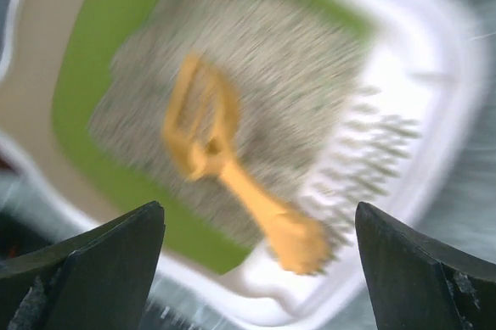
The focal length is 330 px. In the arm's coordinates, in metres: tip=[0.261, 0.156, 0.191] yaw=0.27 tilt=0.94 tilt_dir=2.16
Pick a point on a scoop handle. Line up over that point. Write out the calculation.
Scoop handle: at (290, 233)
Going straight down, the gripper lands at: (317, 193)
Gap right in the image ≈ -0.013 m
Gap up in the image ≈ -0.025 m
Image right, in the arm's axes = (cos(yaw), sin(yaw)) = (cos(0.27), sin(0.27)) = (0.964, 0.267)
Image up, in the arm's axes = (-sin(yaw), cos(yaw)) = (-0.267, 0.964)
Move = gap right × image right + gap up × image up = -0.013 × (0.964, 0.267) + (-0.025) × (-0.267, 0.964) = (-0.006, -0.028) m
Target = tip + move = (0.261, 0.156) + (-0.006, -0.028) = (0.255, 0.128) m
Length of the move = √((-0.006)² + (-0.028)²) = 0.029 m
Lined up before moving (within 0.02 m)? 0.029 ≥ 0.02, so no
